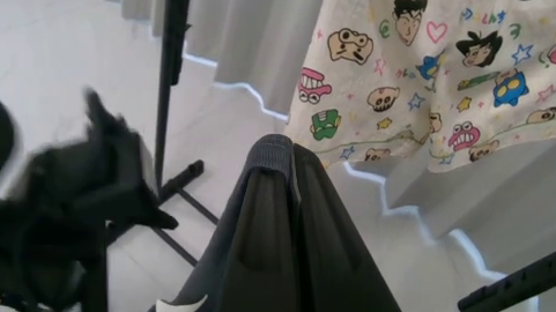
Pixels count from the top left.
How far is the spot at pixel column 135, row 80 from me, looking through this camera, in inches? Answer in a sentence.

The distance from the camera to the spot at pixel column 135, row 80 is 54.8 in.

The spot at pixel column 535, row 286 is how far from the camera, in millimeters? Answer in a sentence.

From where the picture was taken, the spot at pixel column 535, row 286 is about 538 mm away.

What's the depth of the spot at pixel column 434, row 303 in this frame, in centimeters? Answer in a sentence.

Along the camera's viewing axis, the spot at pixel column 434, row 303 is 115.7 cm out.

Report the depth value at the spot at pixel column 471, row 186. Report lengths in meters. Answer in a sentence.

The camera sees the spot at pixel column 471, row 186 at a depth of 1.164 m.

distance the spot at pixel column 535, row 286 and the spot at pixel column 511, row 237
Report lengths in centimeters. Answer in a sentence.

The vector from the spot at pixel column 535, row 286 to the spot at pixel column 511, row 237 has a length of 76.8 cm.

